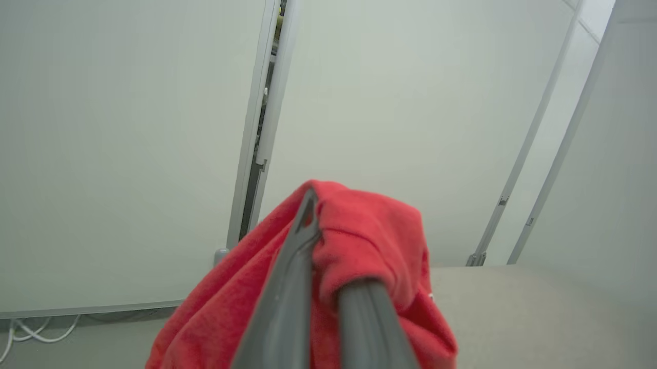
Depth comparison between the spot at [500, 67] and the spot at [61, 39]: which is farther?
Answer:
The spot at [500, 67]
is the spot at [396, 139] behind the spot at [207, 146] depth-wise
Write 1 for yes and 0 for no.
Answer:
1
Between the spot at [340, 171] and the spot at [452, 293], what's closest to the camera?
Answer:
The spot at [452, 293]
Work out how far the spot at [597, 52] is from the camera's viewpoint. (Unit: cm)
Answer:
87.3 cm
Any idea how far the spot at [500, 67] is from the spot at [396, 139]? (Unit: cm)
Answer:
47.3 cm
